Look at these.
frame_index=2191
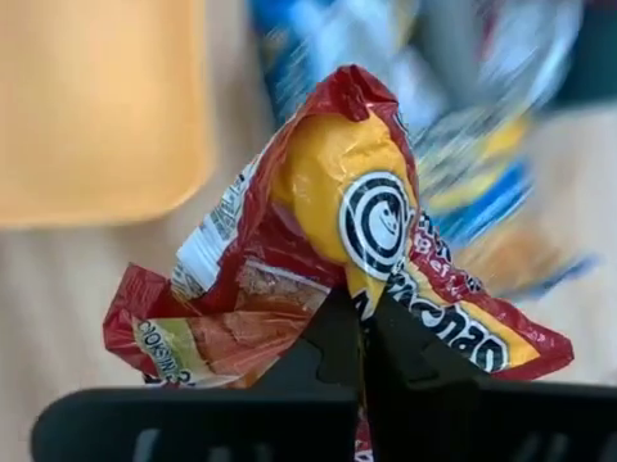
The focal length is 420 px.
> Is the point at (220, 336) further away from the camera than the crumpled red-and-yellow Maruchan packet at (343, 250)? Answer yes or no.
Yes
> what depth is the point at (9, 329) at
225 millimetres
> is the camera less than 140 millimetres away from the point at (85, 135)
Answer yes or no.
No
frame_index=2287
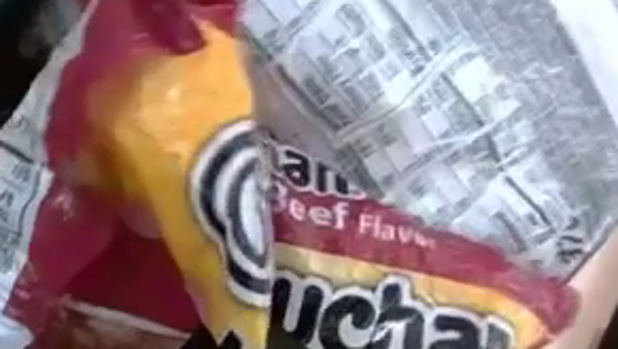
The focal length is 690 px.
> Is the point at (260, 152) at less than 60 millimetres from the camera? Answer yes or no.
No
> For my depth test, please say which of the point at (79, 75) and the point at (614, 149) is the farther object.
The point at (614, 149)
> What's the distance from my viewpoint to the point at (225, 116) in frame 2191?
259 millimetres
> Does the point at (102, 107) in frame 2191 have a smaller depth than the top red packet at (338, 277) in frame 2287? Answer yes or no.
No
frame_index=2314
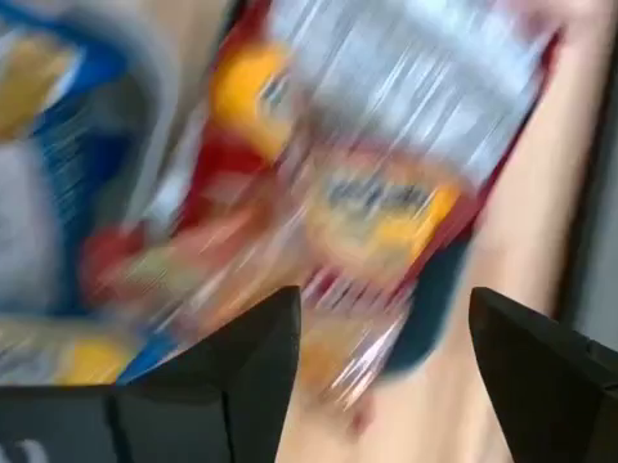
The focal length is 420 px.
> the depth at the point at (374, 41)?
139 millimetres
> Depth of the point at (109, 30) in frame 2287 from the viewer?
88 millimetres
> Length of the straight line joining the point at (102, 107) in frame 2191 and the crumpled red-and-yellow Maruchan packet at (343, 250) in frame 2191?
204 millimetres
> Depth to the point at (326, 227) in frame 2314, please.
147 millimetres
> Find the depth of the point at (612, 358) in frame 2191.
310 millimetres
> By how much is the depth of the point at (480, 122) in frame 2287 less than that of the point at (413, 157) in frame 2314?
21 millimetres
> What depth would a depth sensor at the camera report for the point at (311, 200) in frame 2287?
105 millimetres
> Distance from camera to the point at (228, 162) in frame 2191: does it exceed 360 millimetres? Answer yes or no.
No
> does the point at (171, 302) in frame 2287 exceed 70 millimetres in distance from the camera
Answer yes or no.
Yes
